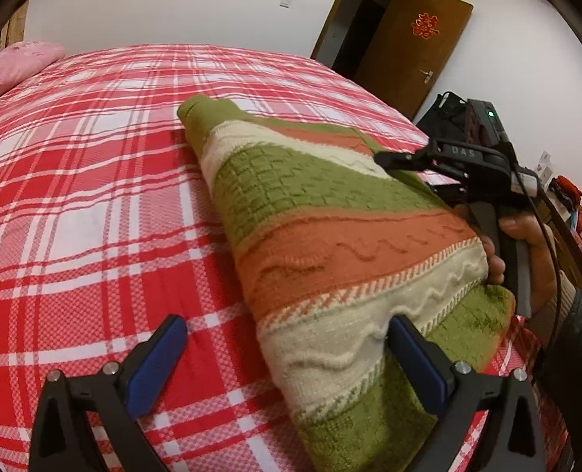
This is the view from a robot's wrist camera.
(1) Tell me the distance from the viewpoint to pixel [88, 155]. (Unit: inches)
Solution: Somewhere near 5.7 inches.
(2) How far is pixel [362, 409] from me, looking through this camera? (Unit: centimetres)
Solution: The camera is 7.2 centimetres from pixel [362, 409].
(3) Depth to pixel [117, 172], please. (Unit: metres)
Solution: Pixel [117, 172] sits about 0.146 metres away.
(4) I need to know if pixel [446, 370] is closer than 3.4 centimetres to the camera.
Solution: No
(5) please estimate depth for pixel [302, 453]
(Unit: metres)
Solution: I'd say 0.074 metres.
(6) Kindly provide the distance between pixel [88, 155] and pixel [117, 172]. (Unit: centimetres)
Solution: Straight line: 4.8 centimetres.
